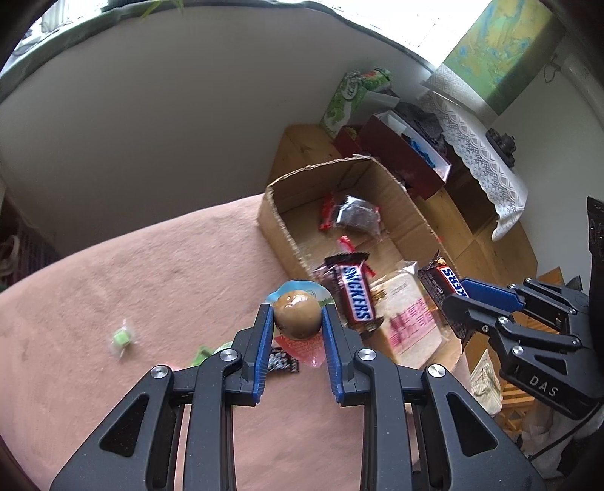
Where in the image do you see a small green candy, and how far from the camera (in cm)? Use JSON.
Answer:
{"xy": [122, 337], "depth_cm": 15.6}

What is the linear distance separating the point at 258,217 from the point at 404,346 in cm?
20.4

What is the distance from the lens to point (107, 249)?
0.188 metres

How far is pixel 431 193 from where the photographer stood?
627 mm

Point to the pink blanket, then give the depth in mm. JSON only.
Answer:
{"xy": [132, 272], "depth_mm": 190}

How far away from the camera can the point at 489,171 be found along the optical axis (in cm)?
69.3

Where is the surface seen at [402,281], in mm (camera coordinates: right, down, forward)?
(110, 31, 224)

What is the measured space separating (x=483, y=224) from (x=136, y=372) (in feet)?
5.149

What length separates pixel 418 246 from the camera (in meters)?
0.274

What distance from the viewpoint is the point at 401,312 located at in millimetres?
212

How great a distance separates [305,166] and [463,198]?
1045 mm

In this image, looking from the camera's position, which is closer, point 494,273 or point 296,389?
point 296,389

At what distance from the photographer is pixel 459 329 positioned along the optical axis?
5.37 inches

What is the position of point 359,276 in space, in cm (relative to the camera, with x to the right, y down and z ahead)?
(5.5, 2.2, 19.6)

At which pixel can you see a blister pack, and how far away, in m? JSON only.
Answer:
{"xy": [296, 314], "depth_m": 0.114}

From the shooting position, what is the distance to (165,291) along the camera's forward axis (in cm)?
19.5

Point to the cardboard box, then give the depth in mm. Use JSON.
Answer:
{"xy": [275, 223], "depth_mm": 199}

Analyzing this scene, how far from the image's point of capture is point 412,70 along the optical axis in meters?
0.630

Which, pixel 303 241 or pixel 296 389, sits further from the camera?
pixel 303 241

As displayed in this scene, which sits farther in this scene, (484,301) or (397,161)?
(397,161)

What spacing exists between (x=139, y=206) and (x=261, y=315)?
0.838 meters
